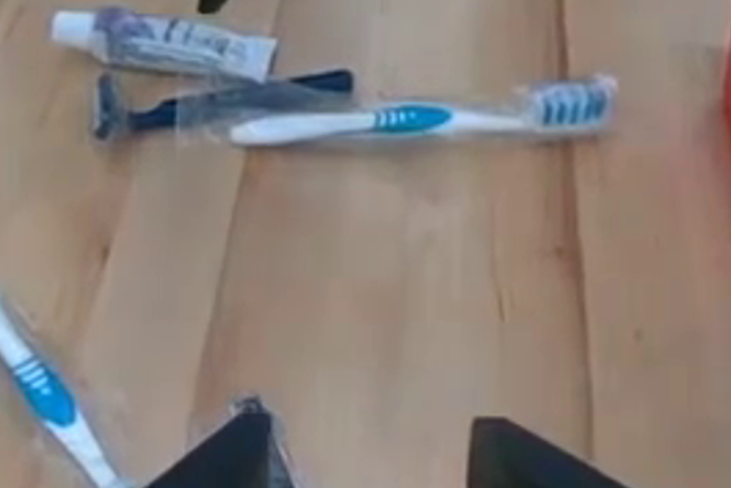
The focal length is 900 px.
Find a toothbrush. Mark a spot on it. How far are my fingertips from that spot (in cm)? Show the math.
Where the fingertips would meet: pixel (392, 448), depth ≈ 10.9 cm
Toothbrush: pixel (566, 108), depth ≈ 36.8 cm
Ahead = object depth − fingertip depth = 36.8 − 10.9 = 25.9 cm
Right of the fingertips ≈ 9.7 cm
Down from the fingertips ≈ -9.5 cm
Distance = √(ahead² + right² + down²) = √(25.9² + 9.7² + (-9.5)²) = 29.2 cm
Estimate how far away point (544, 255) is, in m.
0.346
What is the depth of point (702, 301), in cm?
33.1
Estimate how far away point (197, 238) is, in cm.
35.6
